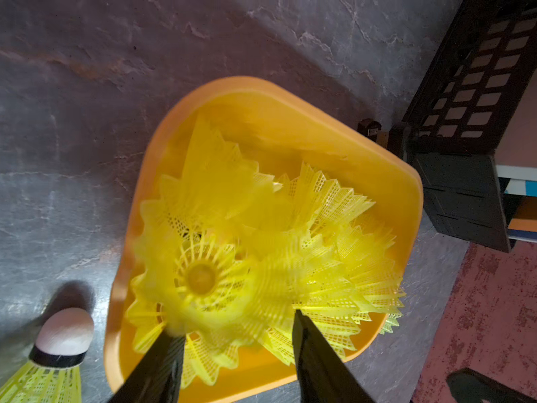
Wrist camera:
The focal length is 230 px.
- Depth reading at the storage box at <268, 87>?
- 0.10 meters
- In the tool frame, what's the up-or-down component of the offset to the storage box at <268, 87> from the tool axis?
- Up by 0.08 meters
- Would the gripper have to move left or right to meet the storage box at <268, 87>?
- Right
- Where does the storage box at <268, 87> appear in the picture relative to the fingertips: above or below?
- Above
